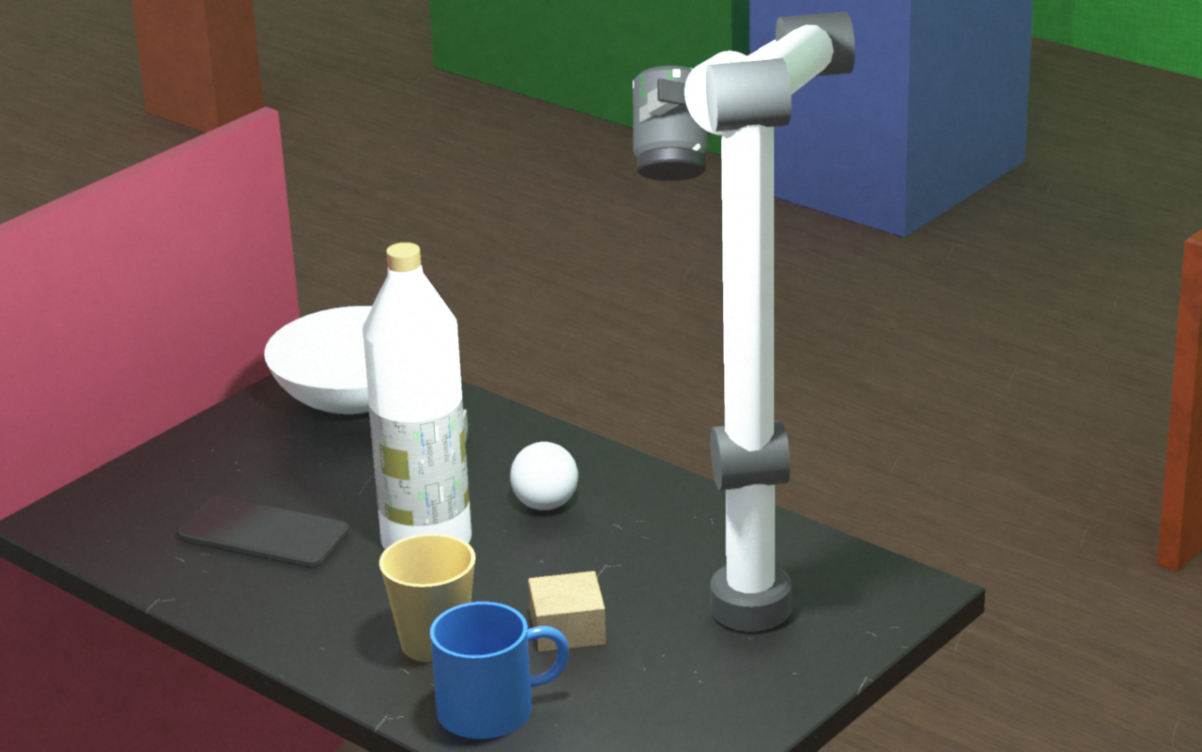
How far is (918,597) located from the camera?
7.738 ft

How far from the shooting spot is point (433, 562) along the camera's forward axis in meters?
2.321

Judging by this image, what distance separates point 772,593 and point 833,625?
66mm

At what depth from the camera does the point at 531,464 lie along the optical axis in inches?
97.50

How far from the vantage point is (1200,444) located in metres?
3.410

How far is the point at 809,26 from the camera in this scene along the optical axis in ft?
7.489

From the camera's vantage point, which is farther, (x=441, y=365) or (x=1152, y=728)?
(x=1152, y=728)

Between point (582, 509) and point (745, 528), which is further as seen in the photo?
point (582, 509)

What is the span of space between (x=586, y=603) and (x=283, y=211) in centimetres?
75.3

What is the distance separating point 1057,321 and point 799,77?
6.704ft

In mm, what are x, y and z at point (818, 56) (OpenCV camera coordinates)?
(191, -280, 2236)

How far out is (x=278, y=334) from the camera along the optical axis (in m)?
2.733

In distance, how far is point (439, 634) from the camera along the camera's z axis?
221.1 cm

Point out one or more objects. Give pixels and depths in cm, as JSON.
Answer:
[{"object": "cup", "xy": [425, 586], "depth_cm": 224.0}, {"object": "jar", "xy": [667, 133], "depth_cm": 248.7}]

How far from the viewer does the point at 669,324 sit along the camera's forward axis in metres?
4.162

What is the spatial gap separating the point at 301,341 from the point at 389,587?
22.07 inches

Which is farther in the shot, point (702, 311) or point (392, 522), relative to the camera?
point (702, 311)

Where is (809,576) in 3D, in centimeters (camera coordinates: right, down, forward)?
(19.6, 18.9, 239.5)
